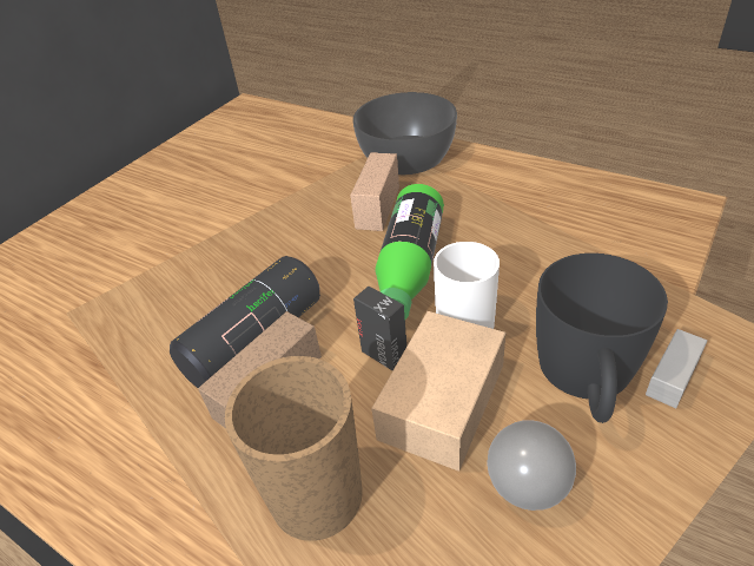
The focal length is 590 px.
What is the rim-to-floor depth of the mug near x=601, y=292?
7.7 centimetres

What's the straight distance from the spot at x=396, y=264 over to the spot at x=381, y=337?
7.9 centimetres

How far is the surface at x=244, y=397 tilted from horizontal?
88°

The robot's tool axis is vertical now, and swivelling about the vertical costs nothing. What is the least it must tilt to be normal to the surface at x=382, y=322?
89°

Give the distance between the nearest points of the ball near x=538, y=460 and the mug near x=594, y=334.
2.9 centimetres

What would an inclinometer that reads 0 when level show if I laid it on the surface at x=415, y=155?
78°

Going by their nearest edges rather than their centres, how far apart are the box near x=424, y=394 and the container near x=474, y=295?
0.9 centimetres

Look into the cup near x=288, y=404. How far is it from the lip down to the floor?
9.9 centimetres

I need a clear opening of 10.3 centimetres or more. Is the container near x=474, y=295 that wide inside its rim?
No

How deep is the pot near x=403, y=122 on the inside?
5.2 centimetres

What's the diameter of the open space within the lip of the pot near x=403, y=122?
12.0 centimetres

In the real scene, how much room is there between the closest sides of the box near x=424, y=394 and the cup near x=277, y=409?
2.5 centimetres

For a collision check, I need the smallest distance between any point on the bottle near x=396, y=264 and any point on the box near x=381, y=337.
1.3 centimetres

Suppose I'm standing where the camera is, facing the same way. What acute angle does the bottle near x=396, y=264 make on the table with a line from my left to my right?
78°

